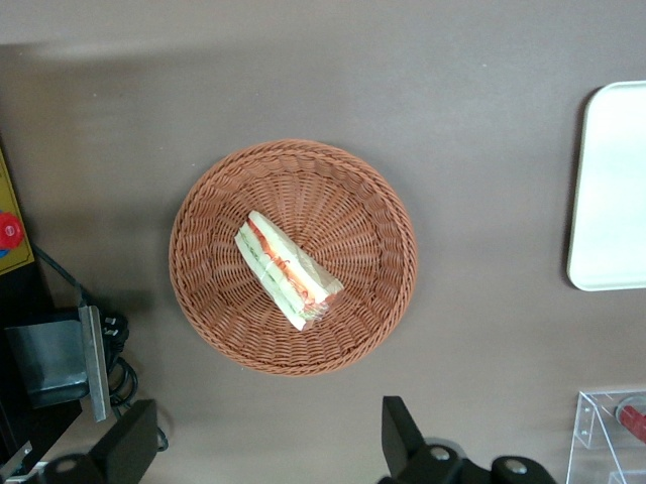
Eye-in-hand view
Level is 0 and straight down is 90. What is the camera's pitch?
76°
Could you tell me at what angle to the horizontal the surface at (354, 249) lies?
6°
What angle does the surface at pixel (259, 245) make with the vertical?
40°
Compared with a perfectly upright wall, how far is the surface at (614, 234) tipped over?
89°
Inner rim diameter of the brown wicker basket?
273 millimeters
